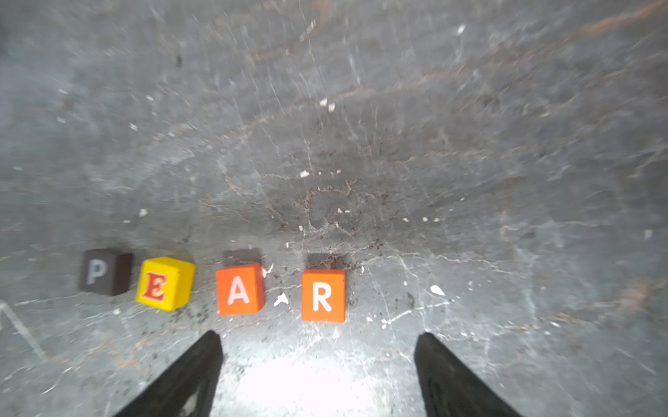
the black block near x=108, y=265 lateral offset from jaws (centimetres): 16.3 to the left
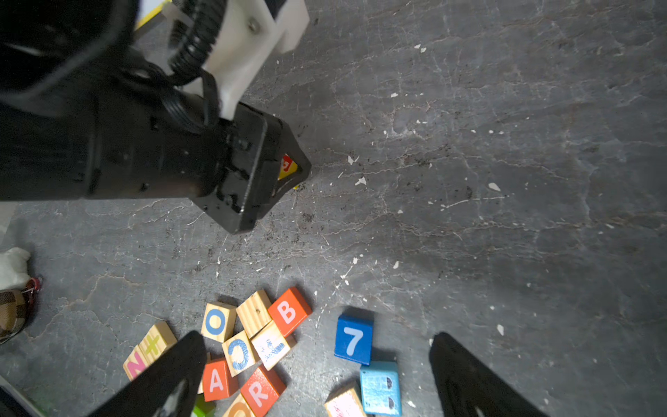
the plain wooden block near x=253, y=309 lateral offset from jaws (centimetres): 6.7 to the left
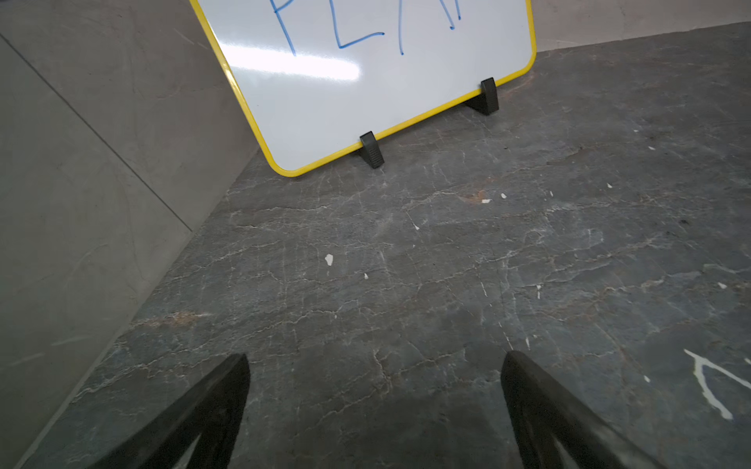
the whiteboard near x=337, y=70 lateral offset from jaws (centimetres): 3.3 to the left
